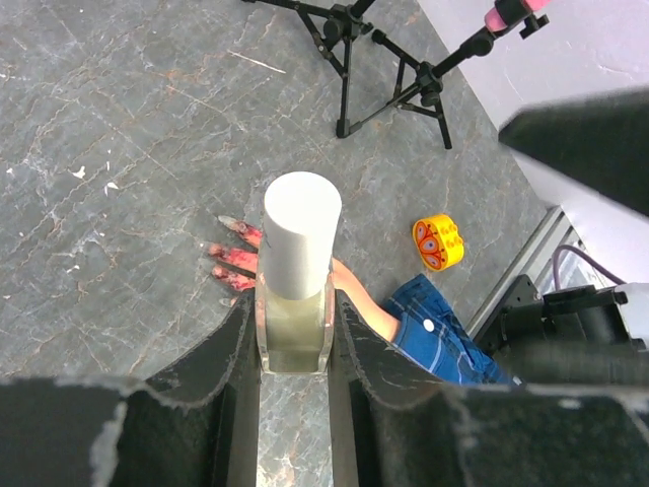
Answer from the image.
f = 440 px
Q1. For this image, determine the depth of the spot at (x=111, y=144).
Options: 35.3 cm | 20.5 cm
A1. 35.3 cm

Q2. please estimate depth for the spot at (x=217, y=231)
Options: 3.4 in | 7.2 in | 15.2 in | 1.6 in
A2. 15.2 in

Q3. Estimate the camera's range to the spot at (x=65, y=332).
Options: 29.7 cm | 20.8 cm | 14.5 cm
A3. 29.7 cm

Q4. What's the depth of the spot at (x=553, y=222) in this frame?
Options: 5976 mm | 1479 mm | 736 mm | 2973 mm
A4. 736 mm

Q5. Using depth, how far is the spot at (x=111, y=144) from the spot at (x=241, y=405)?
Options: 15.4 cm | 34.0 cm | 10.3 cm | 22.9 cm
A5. 34.0 cm

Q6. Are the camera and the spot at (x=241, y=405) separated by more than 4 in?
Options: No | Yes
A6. No

